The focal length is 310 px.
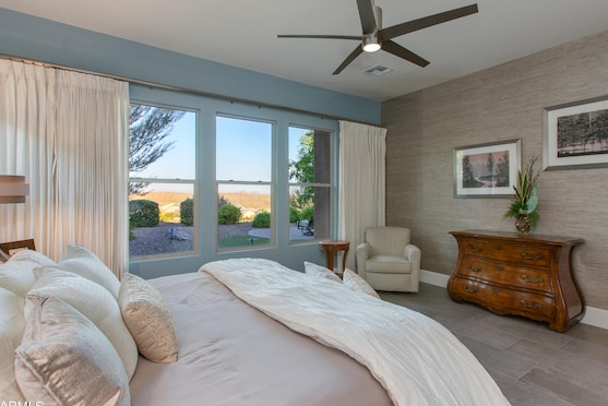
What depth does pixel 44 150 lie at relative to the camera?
2932mm

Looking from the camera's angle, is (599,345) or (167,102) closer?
(599,345)

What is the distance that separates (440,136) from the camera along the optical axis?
457 centimetres

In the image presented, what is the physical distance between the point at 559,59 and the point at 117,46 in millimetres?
4748

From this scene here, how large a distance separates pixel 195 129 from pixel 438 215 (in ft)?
11.7

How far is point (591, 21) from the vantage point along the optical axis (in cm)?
285

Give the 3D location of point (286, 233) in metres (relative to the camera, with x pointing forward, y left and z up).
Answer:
(4.46, 0.24, -0.42)

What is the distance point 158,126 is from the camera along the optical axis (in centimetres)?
368

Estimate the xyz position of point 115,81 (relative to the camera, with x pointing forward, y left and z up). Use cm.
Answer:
(320, 189, 123)

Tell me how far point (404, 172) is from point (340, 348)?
419 centimetres

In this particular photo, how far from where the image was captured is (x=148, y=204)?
12.0 ft

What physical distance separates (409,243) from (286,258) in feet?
6.42

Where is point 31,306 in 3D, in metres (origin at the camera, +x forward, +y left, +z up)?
(1.03, 0.86, -0.32)

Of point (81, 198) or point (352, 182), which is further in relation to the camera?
point (352, 182)

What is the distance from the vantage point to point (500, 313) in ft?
11.0

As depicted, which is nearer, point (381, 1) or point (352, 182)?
point (381, 1)

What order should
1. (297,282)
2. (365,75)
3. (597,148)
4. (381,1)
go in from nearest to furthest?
1. (297,282)
2. (381,1)
3. (597,148)
4. (365,75)

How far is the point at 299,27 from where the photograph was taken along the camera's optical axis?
306 centimetres

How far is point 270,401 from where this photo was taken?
1043 millimetres

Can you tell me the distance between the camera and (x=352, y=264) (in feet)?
16.0

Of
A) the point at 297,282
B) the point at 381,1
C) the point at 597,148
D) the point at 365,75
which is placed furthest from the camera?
the point at 365,75

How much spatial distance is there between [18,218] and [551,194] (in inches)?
208

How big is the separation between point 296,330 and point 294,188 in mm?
3239
